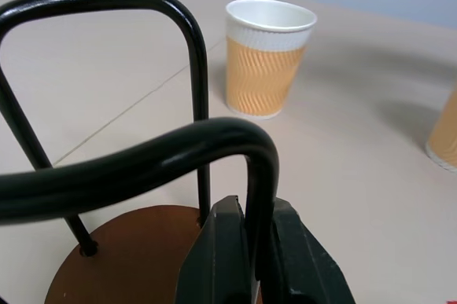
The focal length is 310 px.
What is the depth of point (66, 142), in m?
0.253
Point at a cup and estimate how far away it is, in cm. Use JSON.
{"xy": [268, 30], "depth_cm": 22.8}
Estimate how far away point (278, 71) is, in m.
0.258
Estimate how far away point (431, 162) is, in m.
0.259
